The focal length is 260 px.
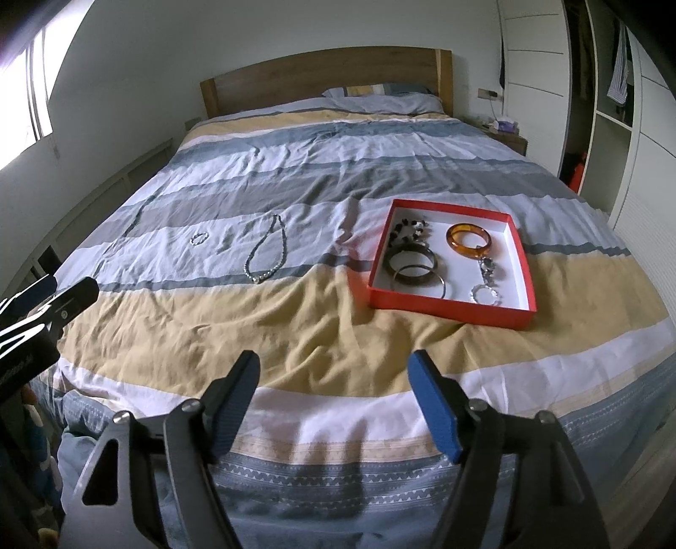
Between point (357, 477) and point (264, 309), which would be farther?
point (264, 309)

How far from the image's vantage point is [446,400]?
2.93 inches

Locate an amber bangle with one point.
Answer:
[469,240]

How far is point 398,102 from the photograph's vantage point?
126.8 centimetres

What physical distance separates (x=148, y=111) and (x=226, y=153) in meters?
1.32

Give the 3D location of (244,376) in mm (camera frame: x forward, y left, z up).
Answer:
(95, 36, -37)

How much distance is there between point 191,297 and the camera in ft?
1.15

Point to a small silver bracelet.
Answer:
(200, 239)

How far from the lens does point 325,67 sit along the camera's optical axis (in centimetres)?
131.6

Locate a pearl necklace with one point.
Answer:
[266,258]

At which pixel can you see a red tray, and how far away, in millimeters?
(448, 309), 265 millimeters

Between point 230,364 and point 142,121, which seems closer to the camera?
point 230,364

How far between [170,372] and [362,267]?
0.28 m

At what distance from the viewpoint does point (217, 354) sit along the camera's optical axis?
264mm

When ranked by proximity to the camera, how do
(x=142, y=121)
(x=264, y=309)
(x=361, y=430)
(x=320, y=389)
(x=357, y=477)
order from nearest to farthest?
1. (x=357, y=477)
2. (x=361, y=430)
3. (x=320, y=389)
4. (x=264, y=309)
5. (x=142, y=121)

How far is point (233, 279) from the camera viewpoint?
36.3cm

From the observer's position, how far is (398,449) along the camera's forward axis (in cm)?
17.6

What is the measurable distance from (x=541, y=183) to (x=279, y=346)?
730 millimetres

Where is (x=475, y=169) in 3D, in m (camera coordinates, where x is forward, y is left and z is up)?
(0.561, -0.371, 0.300)

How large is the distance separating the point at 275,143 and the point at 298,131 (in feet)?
0.57

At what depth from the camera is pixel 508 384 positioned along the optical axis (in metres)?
0.20
